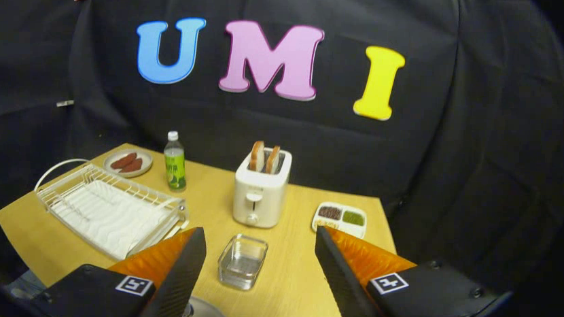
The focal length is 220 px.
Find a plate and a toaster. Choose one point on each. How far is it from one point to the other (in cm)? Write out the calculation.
Plate: at (124, 153), depth ≈ 79.9 cm
Toaster: at (259, 187), depth ≈ 48.6 cm
Offset across the image ≈ 57.8 cm
Depth offset = 79.9 - 48.6 = 31.3 cm
Distance = √(offset across the image² + depth offset²) = √(57.8² + 31.3²) = 65.7 cm
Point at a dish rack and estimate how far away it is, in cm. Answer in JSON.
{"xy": [124, 215], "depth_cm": 46.6}
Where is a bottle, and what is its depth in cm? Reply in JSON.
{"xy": [174, 153], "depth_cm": 60.2}
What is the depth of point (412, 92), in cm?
70.2
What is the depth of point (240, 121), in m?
0.85
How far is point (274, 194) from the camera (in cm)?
49.3
